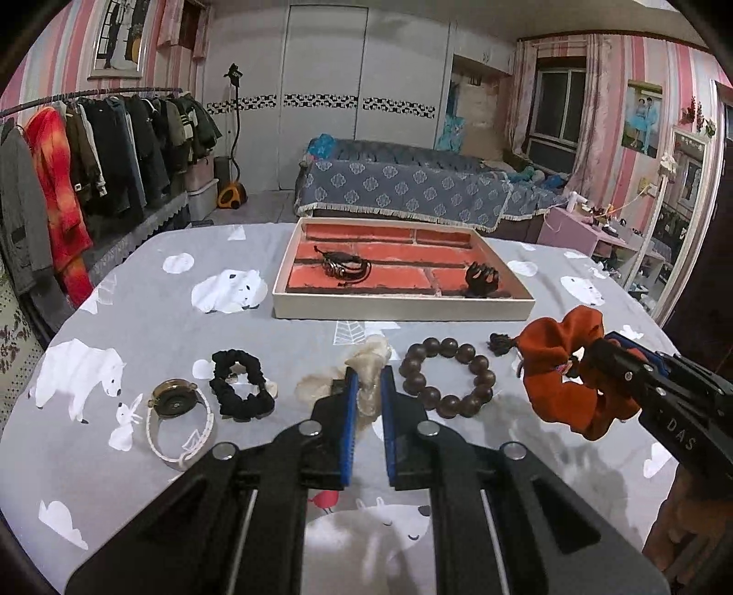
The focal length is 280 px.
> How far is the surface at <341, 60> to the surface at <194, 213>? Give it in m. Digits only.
2.38
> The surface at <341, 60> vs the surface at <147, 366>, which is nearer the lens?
surface at <147, 366>
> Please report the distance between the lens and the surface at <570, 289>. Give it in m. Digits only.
0.42
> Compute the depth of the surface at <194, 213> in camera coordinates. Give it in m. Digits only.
2.30
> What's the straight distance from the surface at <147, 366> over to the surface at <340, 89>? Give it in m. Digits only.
3.50
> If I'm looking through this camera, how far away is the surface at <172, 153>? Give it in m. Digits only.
1.46
